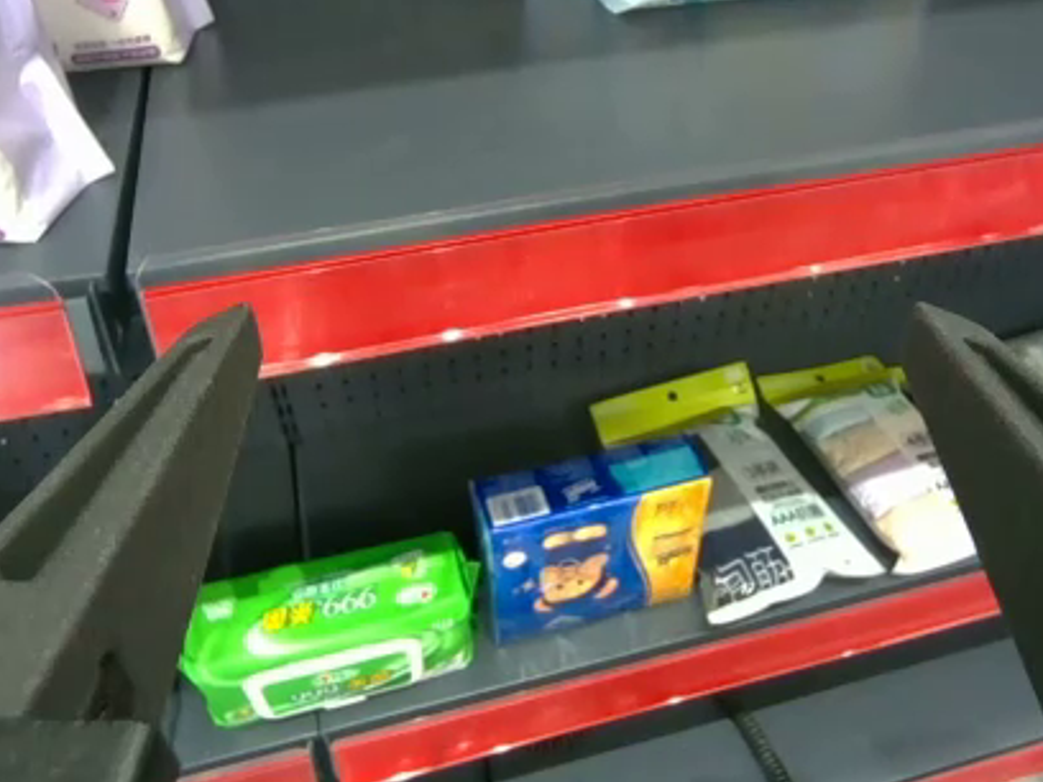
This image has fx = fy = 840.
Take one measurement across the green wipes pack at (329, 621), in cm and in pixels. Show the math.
Physical span ≈ 10.6 cm
Opposite edges: (316, 559), (347, 704)
Span in pixels = √((347 - 316)² + (704 - 559)²) = 148 px
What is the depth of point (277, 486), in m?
0.77
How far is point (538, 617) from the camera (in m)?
0.62
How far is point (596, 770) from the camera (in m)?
0.94
